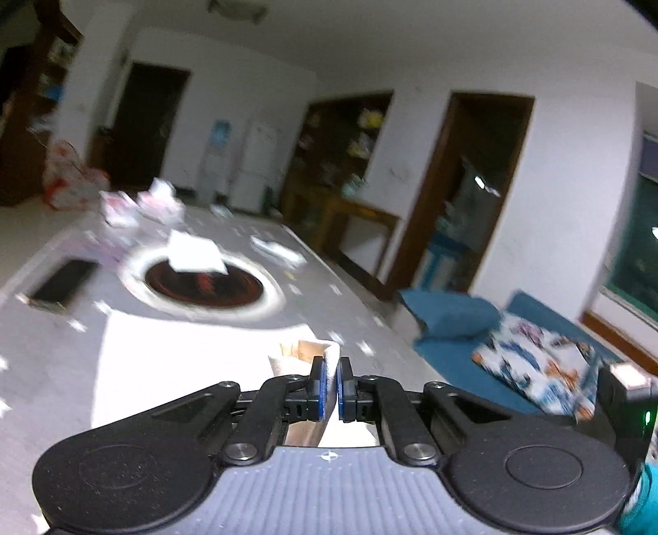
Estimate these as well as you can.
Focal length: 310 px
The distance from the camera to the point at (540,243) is 5 ft.
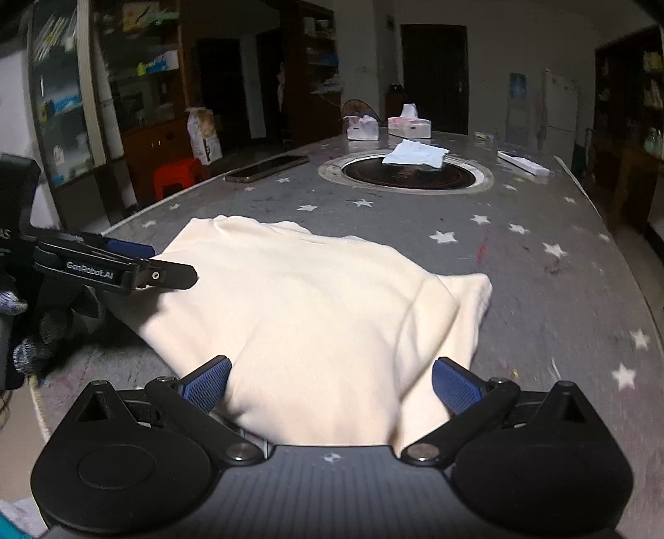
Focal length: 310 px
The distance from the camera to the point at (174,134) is 6 ft.
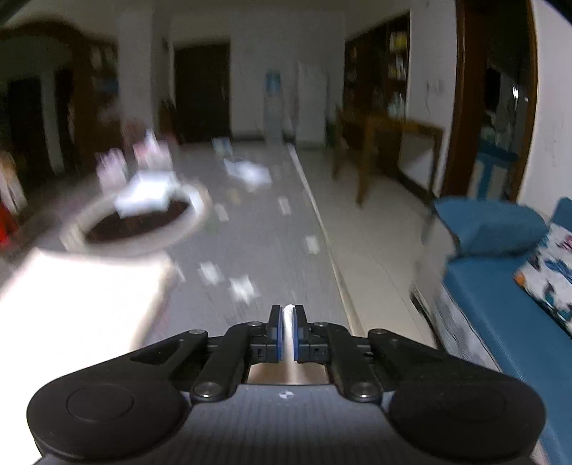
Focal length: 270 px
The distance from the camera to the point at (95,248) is 1 ft.
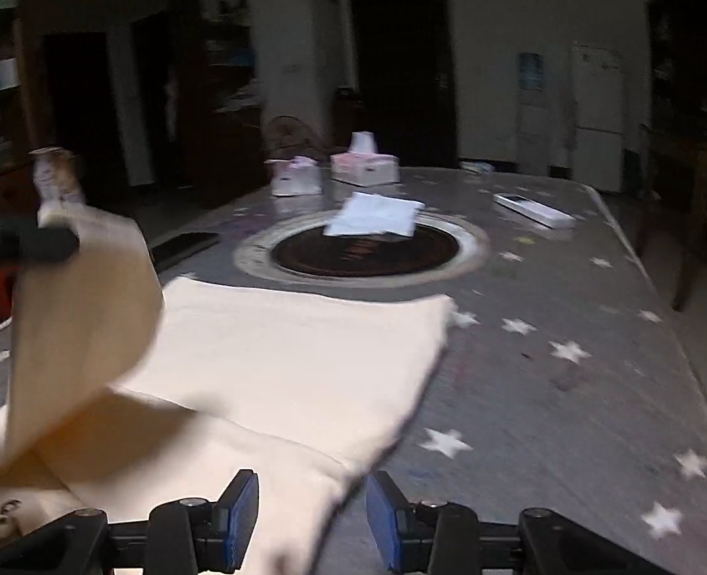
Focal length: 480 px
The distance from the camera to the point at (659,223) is 11 ft.
